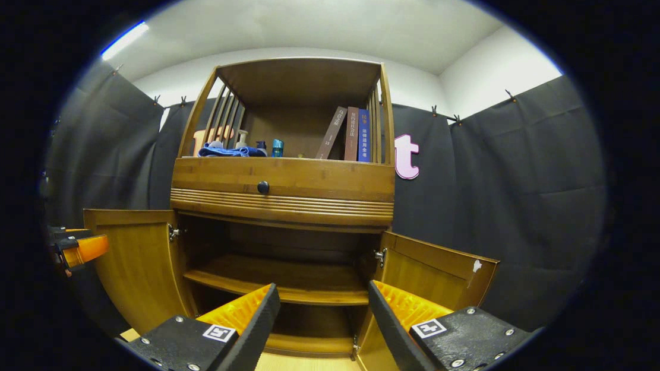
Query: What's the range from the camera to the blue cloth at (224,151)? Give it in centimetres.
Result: 44.1 centimetres
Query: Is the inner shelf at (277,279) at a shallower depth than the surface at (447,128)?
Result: Yes
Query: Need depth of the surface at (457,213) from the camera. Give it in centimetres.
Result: 96.8 centimetres
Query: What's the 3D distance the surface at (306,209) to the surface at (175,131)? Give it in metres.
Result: 1.125 metres
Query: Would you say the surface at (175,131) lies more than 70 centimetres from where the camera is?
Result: Yes
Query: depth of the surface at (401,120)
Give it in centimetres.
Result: 105.2 centimetres
